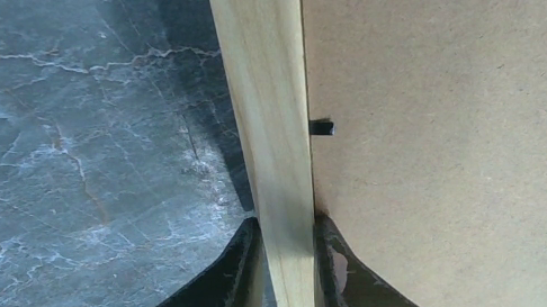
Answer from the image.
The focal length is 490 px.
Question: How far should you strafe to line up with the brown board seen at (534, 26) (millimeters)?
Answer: Right 56 millimetres

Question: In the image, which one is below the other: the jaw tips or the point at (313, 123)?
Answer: The jaw tips

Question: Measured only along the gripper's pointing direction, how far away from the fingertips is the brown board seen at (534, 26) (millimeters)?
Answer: About 13 millimetres

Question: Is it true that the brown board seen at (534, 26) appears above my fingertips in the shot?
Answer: Yes

